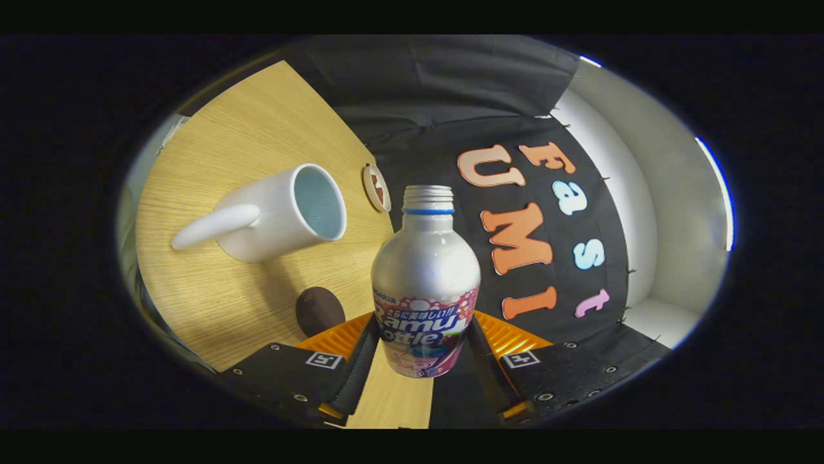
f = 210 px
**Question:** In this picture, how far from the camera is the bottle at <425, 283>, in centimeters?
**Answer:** 10.0 cm

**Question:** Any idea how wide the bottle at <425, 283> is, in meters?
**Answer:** 0.062 m

